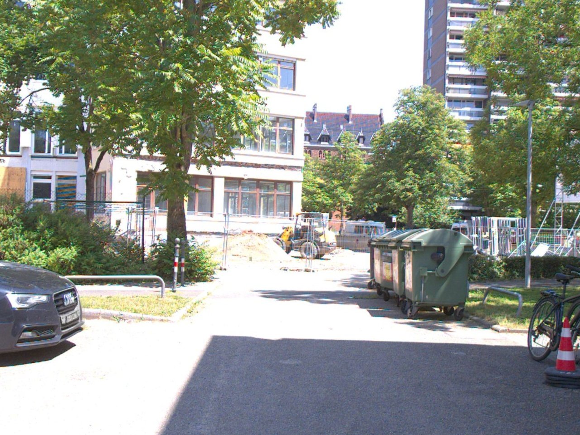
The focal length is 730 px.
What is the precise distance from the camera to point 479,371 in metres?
7.69

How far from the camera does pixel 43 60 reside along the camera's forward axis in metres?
18.3

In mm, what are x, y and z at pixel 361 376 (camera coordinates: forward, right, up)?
(7272, 710, -1506)

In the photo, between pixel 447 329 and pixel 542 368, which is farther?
pixel 447 329

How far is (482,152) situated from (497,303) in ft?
35.6

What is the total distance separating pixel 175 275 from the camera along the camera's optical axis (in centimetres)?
1804

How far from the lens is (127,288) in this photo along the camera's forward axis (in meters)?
16.4

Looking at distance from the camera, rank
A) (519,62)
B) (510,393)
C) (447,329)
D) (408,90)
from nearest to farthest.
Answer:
1. (510,393)
2. (447,329)
3. (519,62)
4. (408,90)

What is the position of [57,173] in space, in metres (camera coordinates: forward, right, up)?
(49.59, -15.81, 2.88)

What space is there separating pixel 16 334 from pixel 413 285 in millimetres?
6914

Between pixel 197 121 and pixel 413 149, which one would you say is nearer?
pixel 197 121

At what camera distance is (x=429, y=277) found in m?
12.1

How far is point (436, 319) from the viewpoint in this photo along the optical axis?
40.2 ft

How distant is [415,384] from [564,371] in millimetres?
1451

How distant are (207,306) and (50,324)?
5890 millimetres

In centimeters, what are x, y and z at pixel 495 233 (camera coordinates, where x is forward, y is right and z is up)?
(4309, 1204, -90)

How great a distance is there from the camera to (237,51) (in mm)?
15528

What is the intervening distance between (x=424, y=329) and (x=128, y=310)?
4.41 m

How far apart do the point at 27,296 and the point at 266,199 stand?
42534 mm

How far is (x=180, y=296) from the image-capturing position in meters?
14.0

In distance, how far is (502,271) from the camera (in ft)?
76.6

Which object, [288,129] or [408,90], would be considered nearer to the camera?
[288,129]

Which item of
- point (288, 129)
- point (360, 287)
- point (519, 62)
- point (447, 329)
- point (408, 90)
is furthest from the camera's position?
point (408, 90)
